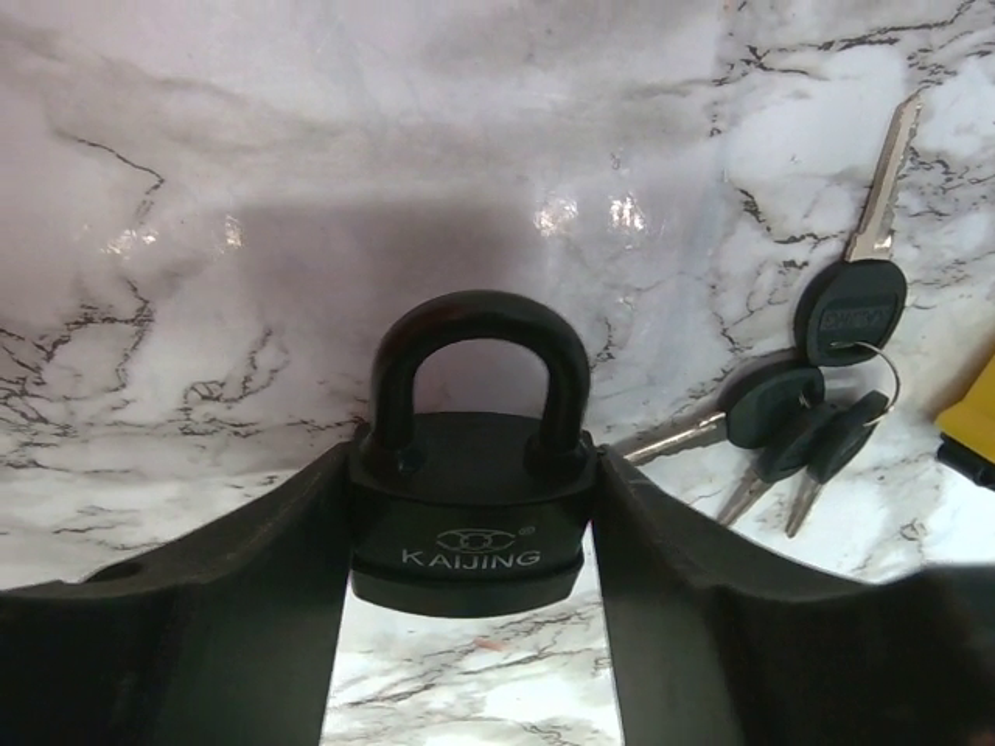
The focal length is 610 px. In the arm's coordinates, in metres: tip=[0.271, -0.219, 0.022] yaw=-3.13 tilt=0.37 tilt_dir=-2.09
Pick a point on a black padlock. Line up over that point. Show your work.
Black padlock: at (471, 501)
Spot straight below the gripper: (475, 457)
Error right in the picture ~ -0.005 m
Error up in the picture ~ 0.012 m, ignoring height (the point only appears below the landing spot because of the viewpoint)
Picture right, in the arm's axes = (cos(yaw), sin(yaw)) = (cos(-3.13), sin(-3.13)) = (-1.000, -0.012)
Picture up, in the arm's axes = (-sin(yaw), cos(yaw)) = (0.012, -1.000)
Move = error right * picture right + error up * picture up = -0.005 * (-1.000, -0.012) + 0.012 * (0.012, -1.000) = (0.005, -0.012) m
New position = tip + move = (0.271, -0.219) + (0.005, -0.012) = (0.276, -0.231) m
Length of the move = sqrt(0.005**2 + (-0.012)**2) = 0.013 m
Lined up before the move (within 0.02 m)? 0.013 < 0.02, so yes
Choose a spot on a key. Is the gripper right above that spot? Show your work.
Key: at (848, 434)
Spot straight below the gripper: (475, 457)
Error right in the picture ~ 0.096 m
Error up in the picture ~ -0.001 m
Picture right, in the arm's axes = (cos(yaw), sin(yaw)) = (cos(-3.13), sin(-3.13)) = (-1.000, -0.012)
Picture up, in the arm's axes = (-sin(yaw), cos(yaw)) = (0.012, -1.000)
Move = error right * picture right + error up * picture up = 0.096 * (-1.000, -0.012) + (-0.001) * (0.012, -1.000) = (-0.096, 0.000) m
New position = tip + move = (0.271, -0.219) + (-0.096, 0.000) = (0.175, -0.219) m
Length of the move = sqrt((-0.096)**2 + 0.000**2) = 0.096 m
Lined up (within 0.02 m)? 0.096 >= 0.02, so no
